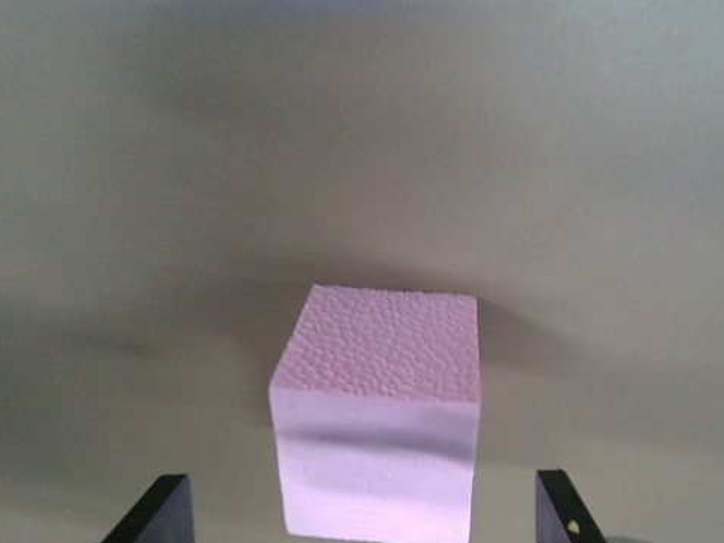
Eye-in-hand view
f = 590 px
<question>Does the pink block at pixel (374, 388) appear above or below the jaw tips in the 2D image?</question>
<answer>above</answer>
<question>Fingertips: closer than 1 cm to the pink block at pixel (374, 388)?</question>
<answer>no</answer>
